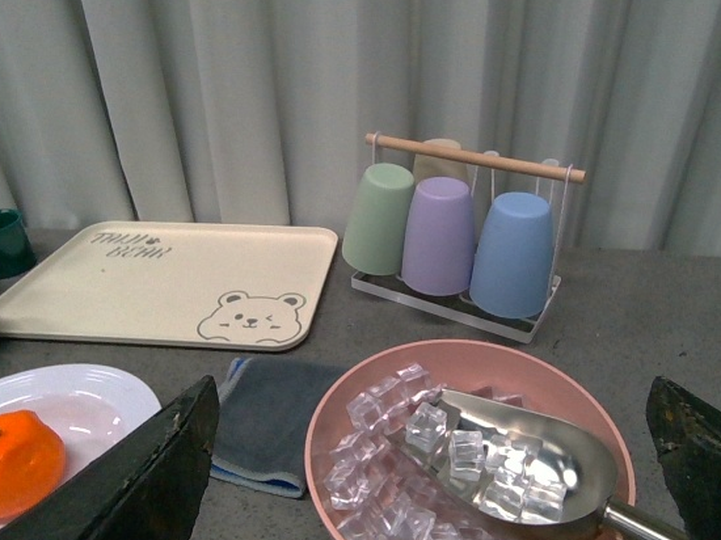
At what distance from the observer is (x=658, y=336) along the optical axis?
0.562 meters

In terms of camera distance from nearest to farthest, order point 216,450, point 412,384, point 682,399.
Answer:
point 682,399 < point 412,384 < point 216,450

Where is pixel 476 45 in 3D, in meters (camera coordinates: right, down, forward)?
(0.140, -0.271, 0.624)

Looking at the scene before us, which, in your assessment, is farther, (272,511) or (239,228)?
(239,228)

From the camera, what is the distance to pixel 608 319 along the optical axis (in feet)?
1.941

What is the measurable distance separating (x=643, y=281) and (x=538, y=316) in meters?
0.203

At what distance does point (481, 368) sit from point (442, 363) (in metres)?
0.031

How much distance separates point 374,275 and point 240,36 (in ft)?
1.096

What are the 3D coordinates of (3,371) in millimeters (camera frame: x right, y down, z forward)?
(-369, 105, 548)

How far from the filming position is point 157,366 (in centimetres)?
54.7

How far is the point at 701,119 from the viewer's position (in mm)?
670

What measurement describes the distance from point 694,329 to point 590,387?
0.572 feet

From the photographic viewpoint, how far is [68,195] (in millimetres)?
793

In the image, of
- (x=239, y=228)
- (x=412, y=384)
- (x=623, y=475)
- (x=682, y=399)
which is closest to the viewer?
(x=682, y=399)

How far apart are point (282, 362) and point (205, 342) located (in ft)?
0.344

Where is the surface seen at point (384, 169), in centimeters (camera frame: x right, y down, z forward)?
(2.6, -10.8, 56.3)

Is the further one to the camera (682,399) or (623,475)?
(623,475)

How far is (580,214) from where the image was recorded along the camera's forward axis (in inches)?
29.91

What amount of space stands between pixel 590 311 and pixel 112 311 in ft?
1.859

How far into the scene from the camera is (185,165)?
779mm

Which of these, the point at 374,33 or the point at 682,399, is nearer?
the point at 682,399

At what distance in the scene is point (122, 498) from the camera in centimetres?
7.0

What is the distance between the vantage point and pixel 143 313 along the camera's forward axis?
618 millimetres
